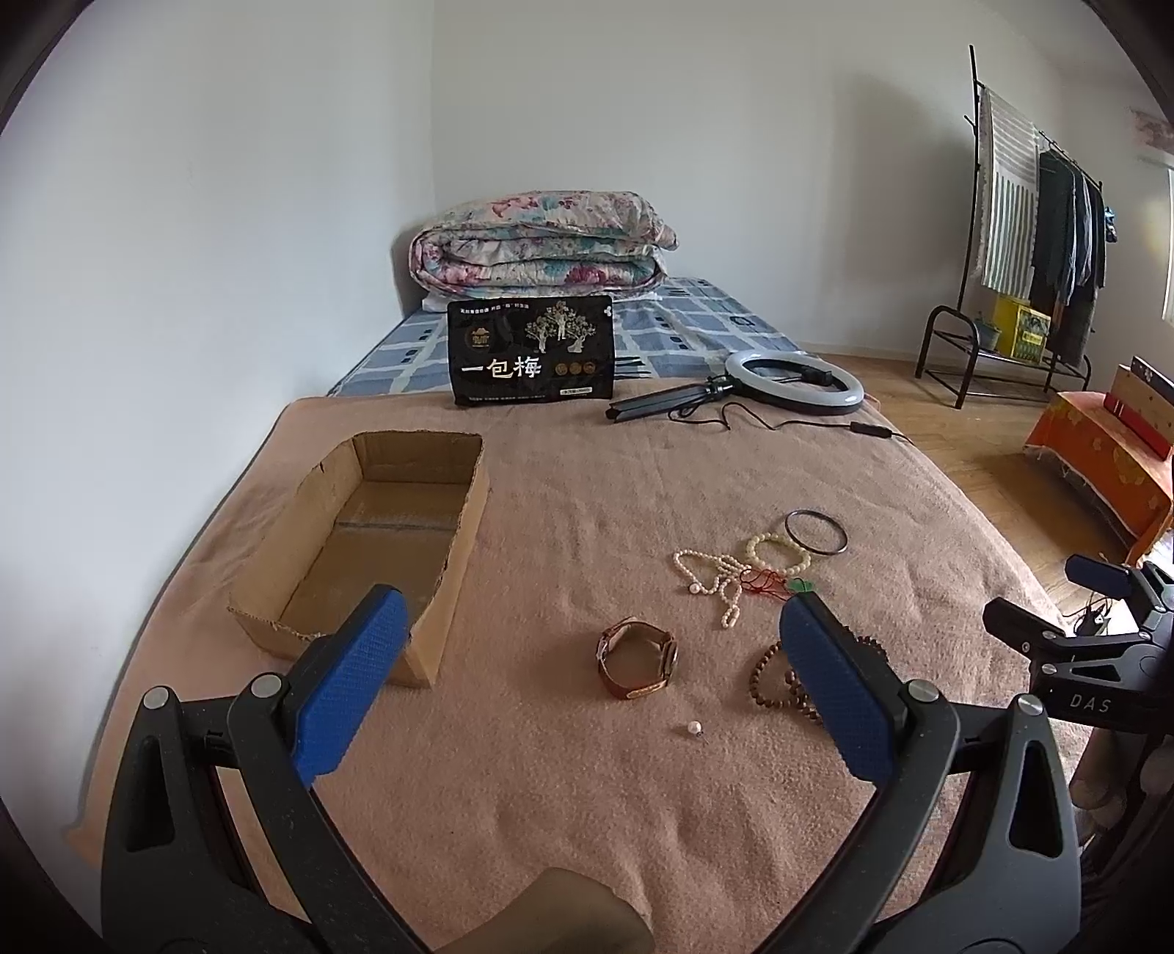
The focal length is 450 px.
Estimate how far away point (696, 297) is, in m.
1.366
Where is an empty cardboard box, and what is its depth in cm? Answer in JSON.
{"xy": [382, 544], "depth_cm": 39.6}
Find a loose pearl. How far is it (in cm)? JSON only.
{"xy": [694, 727], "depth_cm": 25.4}
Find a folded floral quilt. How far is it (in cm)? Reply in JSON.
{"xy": [540, 239], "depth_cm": 113.9}
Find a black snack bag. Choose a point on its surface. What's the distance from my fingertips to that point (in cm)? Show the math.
Where the fingertips would meet: pixel (587, 580), depth ≈ 13.1 cm
Black snack bag: pixel (530, 351), depth ≈ 62.6 cm
Forward = object depth - fingertip depth = 62.6 - 13.1 = 49.5 cm
Right of the fingertips ≈ -8.1 cm
Down from the fingertips ≈ -19.2 cm
Straight-line distance = sqrt(forward^2 + right^2 + down^2) = sqrt(49.5^2 + (-8.1)^2 + (-19.2)^2) = 53.7 cm
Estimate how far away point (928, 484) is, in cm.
47.2
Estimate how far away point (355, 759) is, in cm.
22.4
